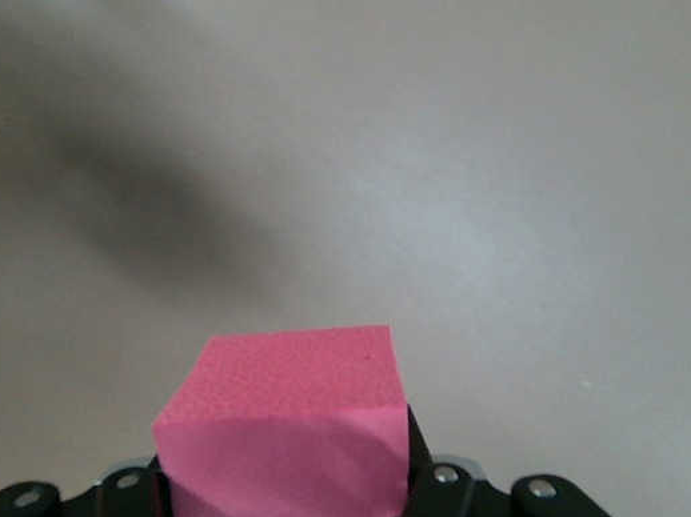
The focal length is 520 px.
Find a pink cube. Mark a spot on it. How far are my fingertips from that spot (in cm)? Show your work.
Where the fingertips would meet: at (301, 423), depth ~ 16.4 cm
Pink cube: at (283, 433), depth ~ 11.2 cm
Forward = object depth - fingertip depth = 11.2 - 16.4 = -5.2 cm
Right of the fingertips ~ -0.1 cm
Down from the fingertips ~ -1.6 cm
Total distance = sqrt(forward**2 + right**2 + down**2) = sqrt((-5.2)**2 + (-0.1)**2 + (-1.6)**2) = 5.4 cm
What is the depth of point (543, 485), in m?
0.10
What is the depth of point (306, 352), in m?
0.15
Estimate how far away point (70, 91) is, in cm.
36.3
